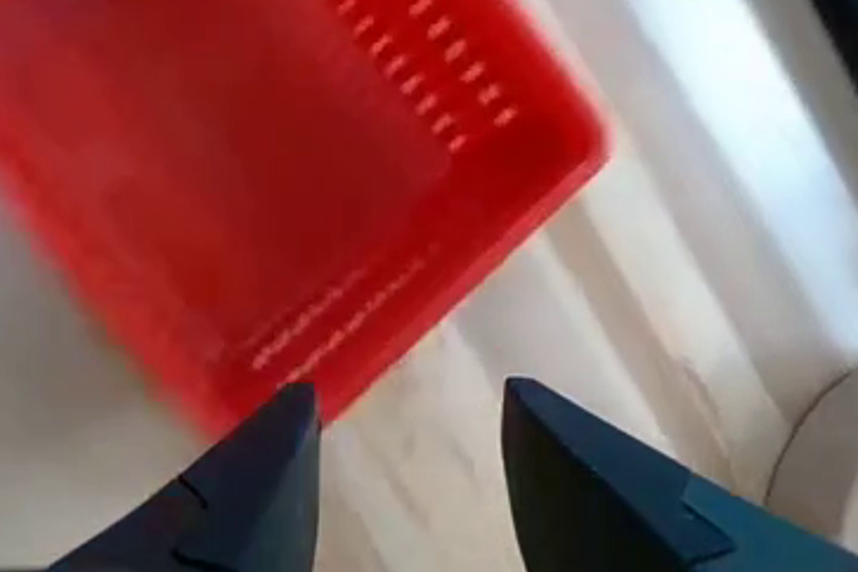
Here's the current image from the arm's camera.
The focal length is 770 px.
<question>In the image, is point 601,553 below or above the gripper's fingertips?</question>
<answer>Below.</answer>
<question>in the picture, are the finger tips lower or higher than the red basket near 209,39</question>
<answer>Lower.</answer>
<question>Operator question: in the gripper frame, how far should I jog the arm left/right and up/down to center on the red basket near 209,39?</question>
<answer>5.0 cm to the left / 4.4 cm up.</answer>
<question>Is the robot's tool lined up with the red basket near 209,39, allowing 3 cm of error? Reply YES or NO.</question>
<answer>NO.</answer>
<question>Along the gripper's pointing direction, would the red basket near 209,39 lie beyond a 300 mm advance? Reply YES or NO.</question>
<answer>NO.</answer>
